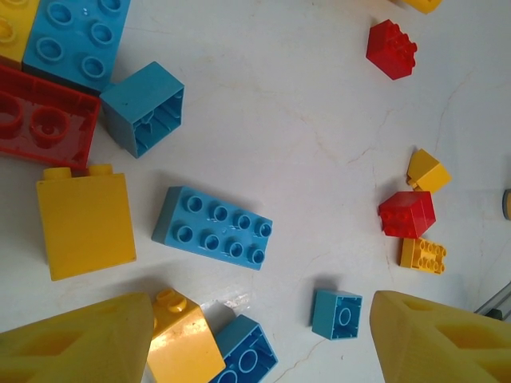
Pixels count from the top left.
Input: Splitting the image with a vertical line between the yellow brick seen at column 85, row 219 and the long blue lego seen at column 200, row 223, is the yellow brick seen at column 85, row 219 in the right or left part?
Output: Left.
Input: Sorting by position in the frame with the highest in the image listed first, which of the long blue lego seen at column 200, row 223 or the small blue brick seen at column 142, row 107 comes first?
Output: The small blue brick.
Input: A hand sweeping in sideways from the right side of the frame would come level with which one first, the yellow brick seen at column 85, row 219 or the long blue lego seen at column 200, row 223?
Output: The long blue lego.
